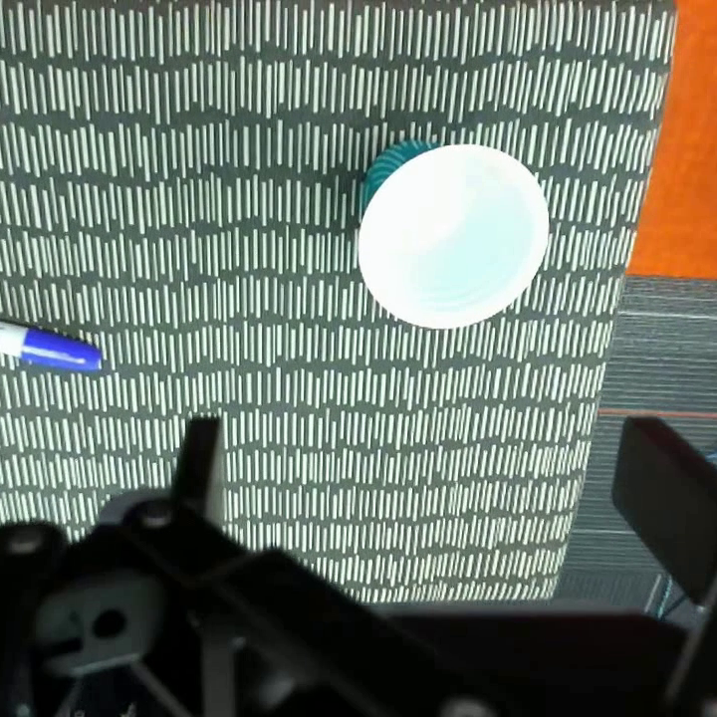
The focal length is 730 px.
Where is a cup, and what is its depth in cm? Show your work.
Pixel: (454, 230)
Endpoints: (359, 231), (548, 241)
Size in pixels = sqrt((548 - 359)**2 + (241 - 231)**2) = 189 px
True size ~ 10.1 cm
Distance = focal length * true size / size in pixels = 730 * 10.1 / 189 = 39.0 cm
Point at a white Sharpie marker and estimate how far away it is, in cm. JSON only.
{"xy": [33, 345], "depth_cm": 49.8}
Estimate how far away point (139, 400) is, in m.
0.538
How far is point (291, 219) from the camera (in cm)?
48.6
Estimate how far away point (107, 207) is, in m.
0.472
